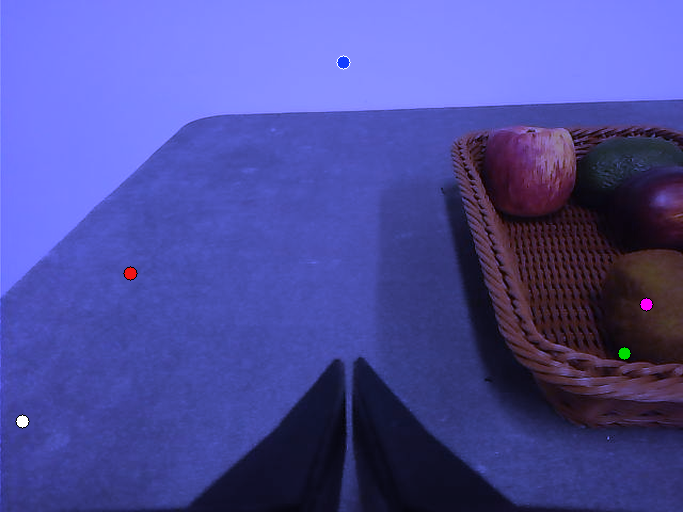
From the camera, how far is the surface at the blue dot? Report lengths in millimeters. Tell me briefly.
Its depth is about 673 mm.
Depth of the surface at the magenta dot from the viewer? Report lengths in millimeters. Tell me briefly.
I'd say 247 mm.
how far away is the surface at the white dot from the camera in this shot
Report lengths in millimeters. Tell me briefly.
About 259 mm.
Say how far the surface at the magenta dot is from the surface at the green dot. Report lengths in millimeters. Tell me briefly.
It comes to 31 mm.
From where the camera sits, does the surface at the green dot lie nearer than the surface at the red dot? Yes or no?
yes
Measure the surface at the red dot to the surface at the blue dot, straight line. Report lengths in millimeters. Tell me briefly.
Around 441 mm, point to point.
